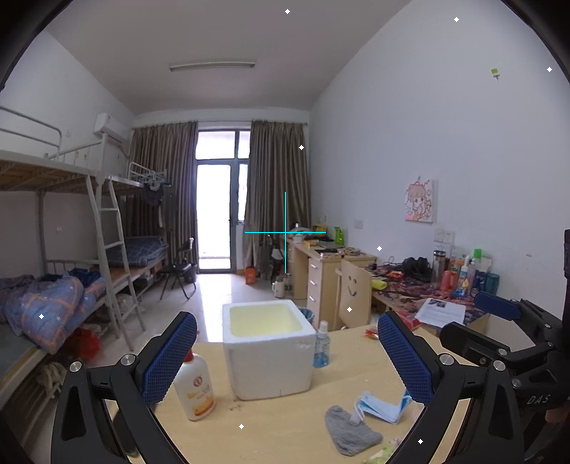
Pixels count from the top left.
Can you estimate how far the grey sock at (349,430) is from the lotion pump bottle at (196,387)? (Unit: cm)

Around 29 cm.

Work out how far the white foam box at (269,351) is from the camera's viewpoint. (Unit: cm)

Around 37 cm.

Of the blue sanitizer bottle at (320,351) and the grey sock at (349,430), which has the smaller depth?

The grey sock.

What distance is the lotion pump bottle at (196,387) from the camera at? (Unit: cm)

Around 30 cm.

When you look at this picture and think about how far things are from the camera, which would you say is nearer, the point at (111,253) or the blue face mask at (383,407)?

The blue face mask at (383,407).

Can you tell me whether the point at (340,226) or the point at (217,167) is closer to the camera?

The point at (340,226).

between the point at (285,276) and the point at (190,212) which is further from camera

The point at (190,212).

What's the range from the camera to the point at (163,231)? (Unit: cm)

Around 325 cm.

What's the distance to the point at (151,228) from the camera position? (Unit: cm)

Around 330 cm.

